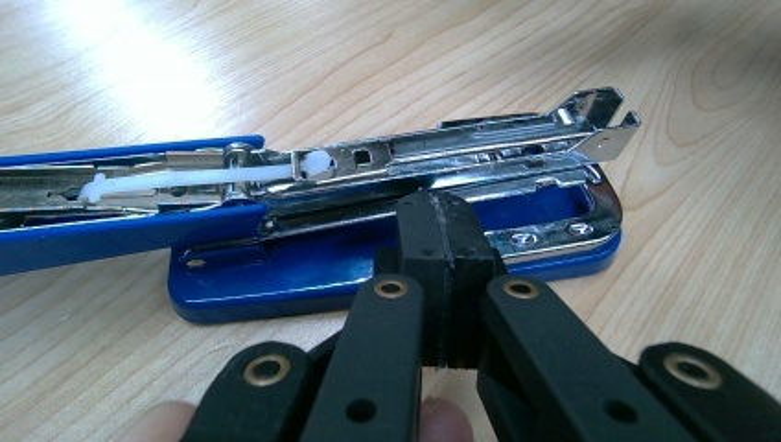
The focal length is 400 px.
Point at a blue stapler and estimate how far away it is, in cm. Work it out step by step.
Position in the image: (271, 220)
Opposite edges: (314, 147), (332, 308)
Size in the image = sqrt((332 - 314)^2 + (308 - 147)^2) = 162 px
Actual size ≈ 4.4 cm
Distance from the camera = focal length * actual size / size in the image = 400 * 4.4 / 162 = 10.9 cm
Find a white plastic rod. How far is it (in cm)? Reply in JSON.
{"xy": [170, 179], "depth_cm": 9.7}
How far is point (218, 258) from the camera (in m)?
0.105
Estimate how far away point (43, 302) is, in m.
0.112
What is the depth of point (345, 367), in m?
0.054
